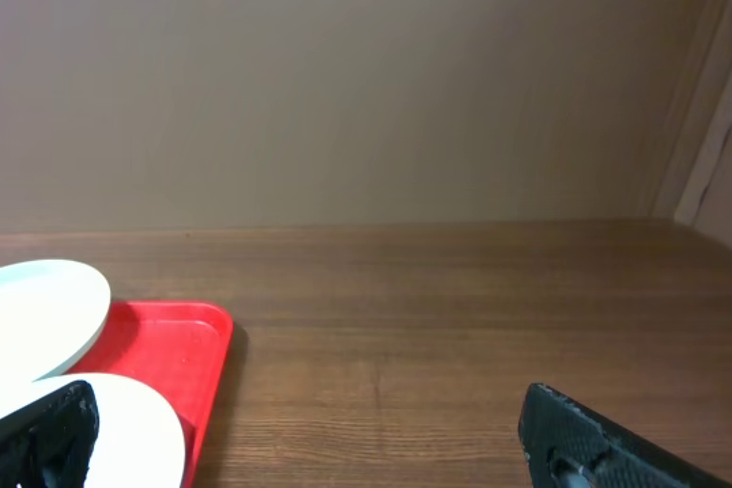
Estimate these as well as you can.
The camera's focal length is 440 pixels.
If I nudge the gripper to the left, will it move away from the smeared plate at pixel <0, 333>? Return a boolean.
false

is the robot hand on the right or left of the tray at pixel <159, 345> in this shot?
right

